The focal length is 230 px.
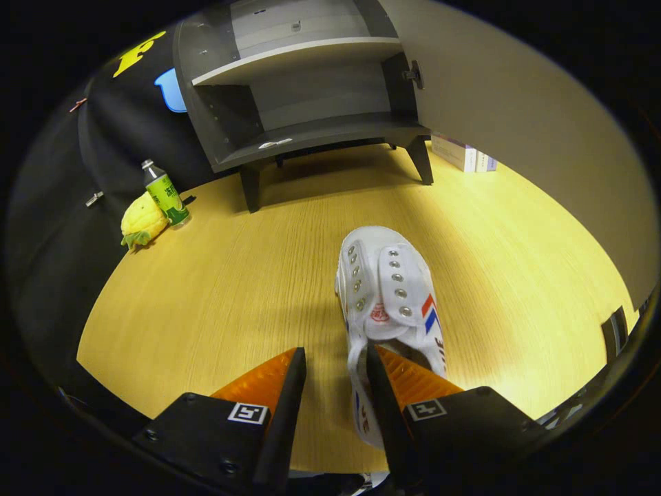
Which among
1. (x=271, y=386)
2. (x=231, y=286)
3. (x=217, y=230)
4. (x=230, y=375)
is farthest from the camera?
(x=217, y=230)

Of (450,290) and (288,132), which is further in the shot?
(288,132)

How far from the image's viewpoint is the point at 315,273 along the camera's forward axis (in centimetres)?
26.7

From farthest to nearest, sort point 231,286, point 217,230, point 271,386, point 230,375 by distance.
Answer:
1. point 217,230
2. point 231,286
3. point 230,375
4. point 271,386

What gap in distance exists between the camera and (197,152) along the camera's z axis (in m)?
0.629

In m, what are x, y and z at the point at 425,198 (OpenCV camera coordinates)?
(0.157, -0.096, 0.346)

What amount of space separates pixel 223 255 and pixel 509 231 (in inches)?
17.39

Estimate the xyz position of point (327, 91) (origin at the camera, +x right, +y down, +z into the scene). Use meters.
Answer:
(-0.011, -0.462, 0.447)

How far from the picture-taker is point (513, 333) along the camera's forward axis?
14.9cm

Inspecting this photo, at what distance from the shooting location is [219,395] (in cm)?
7.4

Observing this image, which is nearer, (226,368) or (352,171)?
(226,368)

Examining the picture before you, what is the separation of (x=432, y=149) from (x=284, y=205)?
1.410ft

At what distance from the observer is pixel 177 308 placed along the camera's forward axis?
0.863ft

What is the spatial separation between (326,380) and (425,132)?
0.400 m

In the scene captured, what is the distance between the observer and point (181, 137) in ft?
1.863

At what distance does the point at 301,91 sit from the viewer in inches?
17.53

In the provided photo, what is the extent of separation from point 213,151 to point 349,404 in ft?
1.406

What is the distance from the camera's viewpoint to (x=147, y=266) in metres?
0.376

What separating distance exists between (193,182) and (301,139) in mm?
616

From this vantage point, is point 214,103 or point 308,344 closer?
point 308,344

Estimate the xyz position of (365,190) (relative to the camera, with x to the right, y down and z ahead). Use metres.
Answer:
(0.065, -0.122, 0.401)

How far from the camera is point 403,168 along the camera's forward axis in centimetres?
45.4

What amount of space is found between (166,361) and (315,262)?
25.5 centimetres
